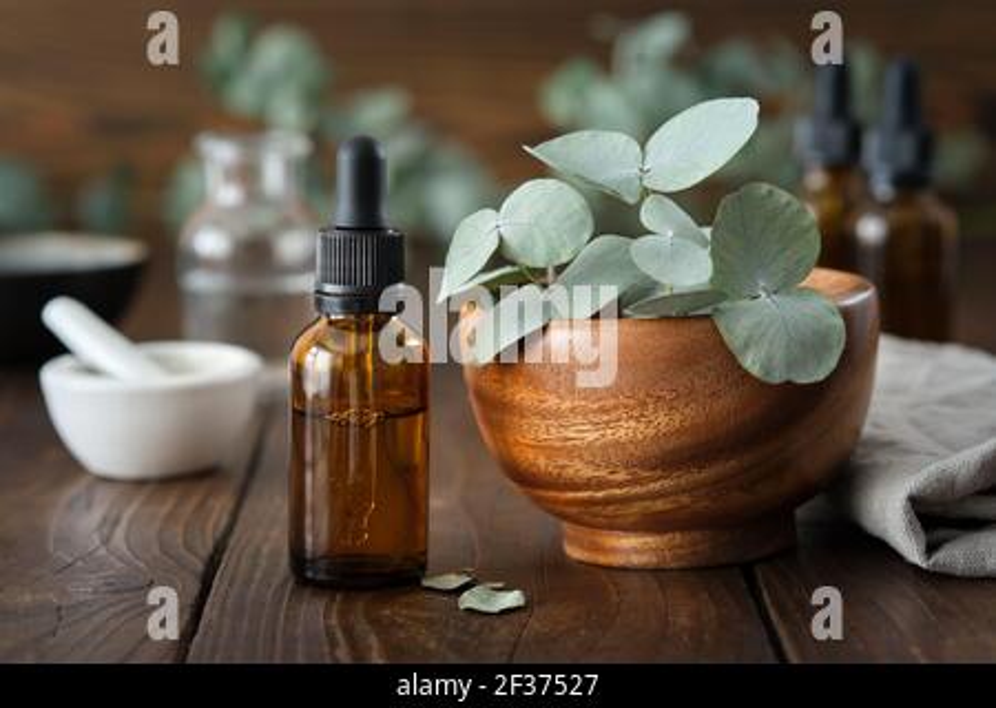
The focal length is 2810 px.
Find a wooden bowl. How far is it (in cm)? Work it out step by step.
Location: (678, 439)
Edges: (501, 461), (864, 412)
Size in the image = √((864 - 501)² + (461 - 412)²) = 366 px
Actual size ≈ 8.7 cm
Distance from the camera = focal length × actual size / size in the image = 2810 × 8.7 / 366 = 66.8 cm
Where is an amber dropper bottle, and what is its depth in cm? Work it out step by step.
Location: (357, 403)
Edges: (357, 585), (361, 138)
Size in the image = √((361 - 357)² + (585 - 138)²) = 447 px
Actual size ≈ 10.7 cm
Distance from the camera = focal length × actual size / size in the image = 2810 × 10.7 / 447 = 67.3 cm
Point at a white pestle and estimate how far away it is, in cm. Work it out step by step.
Location: (98, 341)
Edges: (45, 306), (160, 379)
Size in the image = √((160 - 45)² + (379 - 306)²) = 136 px
Actual size ≈ 3.9 cm
Distance from the camera = focal length × actual size / size in the image = 2810 × 3.9 / 136 = 80.6 cm
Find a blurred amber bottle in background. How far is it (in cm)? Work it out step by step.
Location: (906, 217)
Edges: (895, 63), (917, 337)
Size in the image = √((917 - 895)² + (337 - 63)²) = 275 px
Actual size ≈ 9.3 cm
Distance from the camera = focal length × actual size / size in the image = 2810 × 9.3 / 275 = 95.0 cm
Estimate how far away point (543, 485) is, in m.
0.68
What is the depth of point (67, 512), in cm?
76.1
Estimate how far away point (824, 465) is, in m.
0.68
